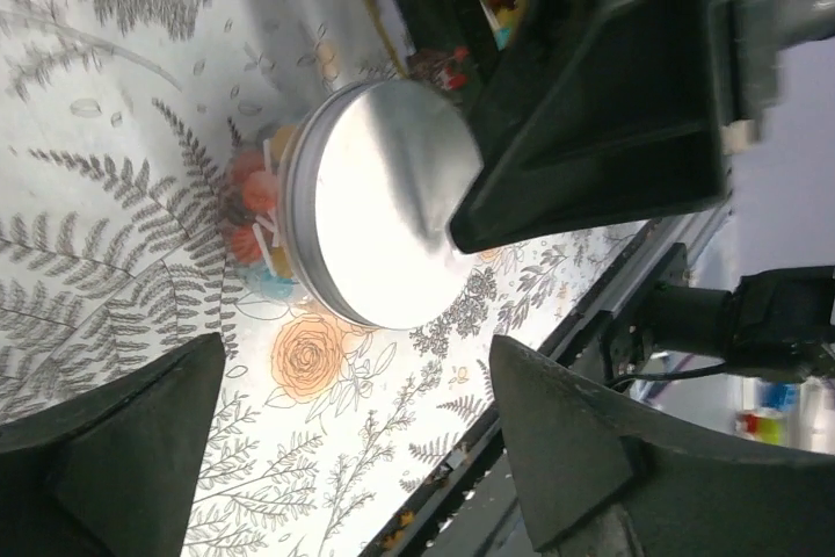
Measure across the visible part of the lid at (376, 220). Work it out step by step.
True size ≈ 7.8 cm
Endpoints: (367, 324), (390, 81)
Size in pixels = √((390 − 367)² + (324 − 81)²) = 244 px
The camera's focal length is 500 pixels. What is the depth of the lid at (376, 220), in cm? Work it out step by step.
Distance from the camera = focal length × true size / size in pixels = 500 × 7.8 / 244 = 16.0 cm
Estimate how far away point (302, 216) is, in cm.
14.7
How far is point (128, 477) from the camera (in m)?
0.089
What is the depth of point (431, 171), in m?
0.171
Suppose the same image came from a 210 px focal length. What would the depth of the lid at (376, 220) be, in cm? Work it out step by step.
Distance from the camera = focal length × true size / size in pixels = 210 × 7.8 / 244 = 6.7 cm
